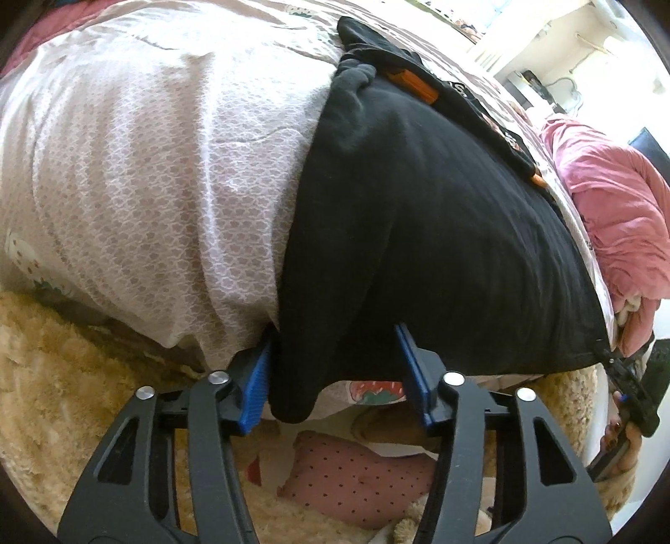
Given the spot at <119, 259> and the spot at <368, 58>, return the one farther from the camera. spot at <368, 58>
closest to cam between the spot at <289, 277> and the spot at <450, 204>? spot at <289, 277>
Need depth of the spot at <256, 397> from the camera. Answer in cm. 7.4
